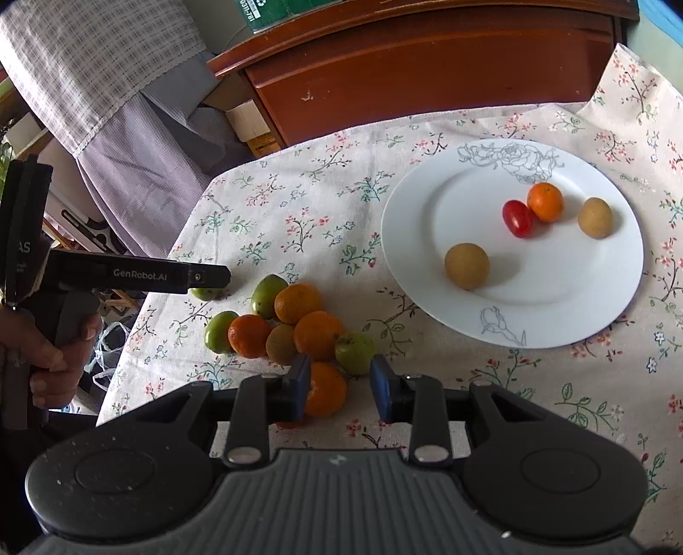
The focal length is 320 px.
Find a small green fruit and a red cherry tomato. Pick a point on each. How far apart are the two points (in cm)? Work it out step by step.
Small green fruit: pixel (354, 349), depth ~ 17.4 cm
Red cherry tomato: pixel (518, 216), depth ~ 18.7 cm
Offset across the image ~ 14.0 cm
Depth offset = 18.7 - 17.4 = 1.3 cm
Distance = sqrt(offset across the image**2 + depth offset**2) = sqrt(14.0**2 + 1.3**2) = 14.1 cm
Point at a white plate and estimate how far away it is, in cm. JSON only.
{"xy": [553, 287], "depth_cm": 16.7}
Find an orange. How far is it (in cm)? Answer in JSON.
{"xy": [325, 398], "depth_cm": 16.8}
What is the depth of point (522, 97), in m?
0.26
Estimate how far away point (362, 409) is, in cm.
17.7
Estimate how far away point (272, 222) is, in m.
0.32
